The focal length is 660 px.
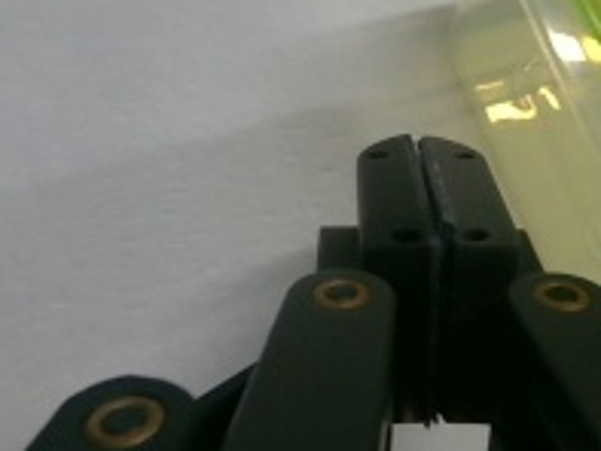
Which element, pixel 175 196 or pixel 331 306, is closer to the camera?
pixel 331 306

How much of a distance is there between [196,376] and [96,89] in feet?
0.171

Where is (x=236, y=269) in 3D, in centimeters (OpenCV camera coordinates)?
(-1.1, 0.8, 11.6)

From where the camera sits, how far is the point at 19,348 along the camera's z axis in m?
0.104

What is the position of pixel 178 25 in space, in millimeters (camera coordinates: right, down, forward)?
(-23, -38, 126)

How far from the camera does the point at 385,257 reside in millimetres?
80

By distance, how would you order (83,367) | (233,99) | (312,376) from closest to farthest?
1. (312,376)
2. (83,367)
3. (233,99)

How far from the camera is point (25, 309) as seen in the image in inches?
4.17

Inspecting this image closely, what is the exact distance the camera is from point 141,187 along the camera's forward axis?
0.116 m

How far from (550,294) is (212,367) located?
0.190ft

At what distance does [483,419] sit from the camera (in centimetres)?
8.5

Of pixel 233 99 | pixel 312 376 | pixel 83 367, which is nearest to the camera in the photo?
pixel 312 376

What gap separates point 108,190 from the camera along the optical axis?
0.375 feet

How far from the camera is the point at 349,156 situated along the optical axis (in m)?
0.130

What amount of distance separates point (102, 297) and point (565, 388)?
0.074 metres

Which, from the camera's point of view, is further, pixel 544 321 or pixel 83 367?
pixel 83 367

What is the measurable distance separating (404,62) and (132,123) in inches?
2.30

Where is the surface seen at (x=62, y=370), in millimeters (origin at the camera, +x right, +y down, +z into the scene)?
(-35, 22, 104)

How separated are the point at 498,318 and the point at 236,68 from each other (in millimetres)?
74

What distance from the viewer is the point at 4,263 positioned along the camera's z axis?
107mm

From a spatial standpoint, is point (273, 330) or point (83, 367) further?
point (83, 367)

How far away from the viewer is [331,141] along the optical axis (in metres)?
0.129

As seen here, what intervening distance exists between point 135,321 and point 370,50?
0.239 ft
